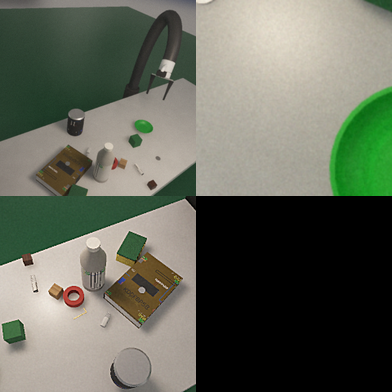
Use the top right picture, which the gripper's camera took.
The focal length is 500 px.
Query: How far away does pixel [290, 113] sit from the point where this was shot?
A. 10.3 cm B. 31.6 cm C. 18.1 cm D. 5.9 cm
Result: B
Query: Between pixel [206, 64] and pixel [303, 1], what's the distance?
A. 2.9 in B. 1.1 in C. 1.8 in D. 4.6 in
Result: A
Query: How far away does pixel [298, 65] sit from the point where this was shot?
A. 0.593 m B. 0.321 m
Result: B
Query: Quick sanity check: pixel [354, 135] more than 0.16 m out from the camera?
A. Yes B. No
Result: A
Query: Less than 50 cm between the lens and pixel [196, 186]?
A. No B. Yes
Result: B
